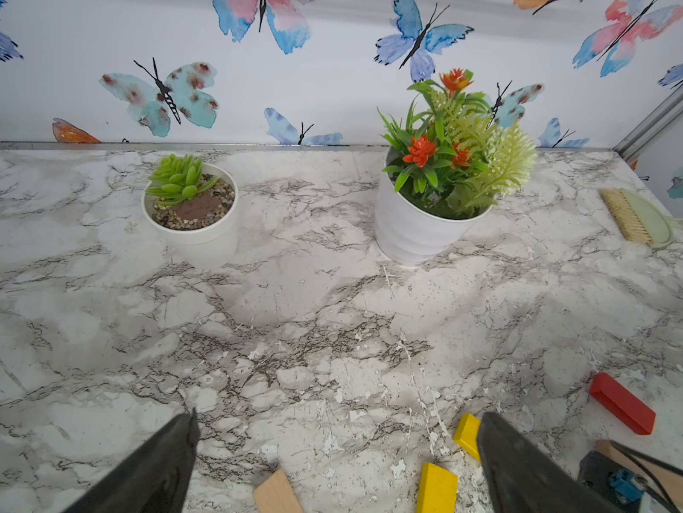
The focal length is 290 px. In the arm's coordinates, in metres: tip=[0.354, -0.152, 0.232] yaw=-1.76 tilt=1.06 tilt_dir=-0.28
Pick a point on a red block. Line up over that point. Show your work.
Red block: pixel (607, 390)
Where the gripper would land: (294, 449)
Offset right in the image ≈ 0.356 m
Offset up in the image ≈ 0.053 m
Image right, in the arm's axes = (cos(yaw), sin(yaw)) = (cos(-1.76), sin(-1.76)) = (-0.188, -0.982)
Image up, in the arm's axes = (-sin(yaw), cos(yaw)) = (0.982, -0.188)
Move = offset right × image right + offset up × image up = 0.356 × (-0.188, -0.982) + 0.053 × (0.982, -0.188) = (-0.015, -0.360) m
New position = tip + move = (0.354, -0.152) + (-0.015, -0.360) = (0.339, -0.512) m
Distance to move = √((-0.015)² + (-0.360)²) = 0.360 m
Lined up before the move (within 0.02 m)? 0.360 ≥ 0.02, so no
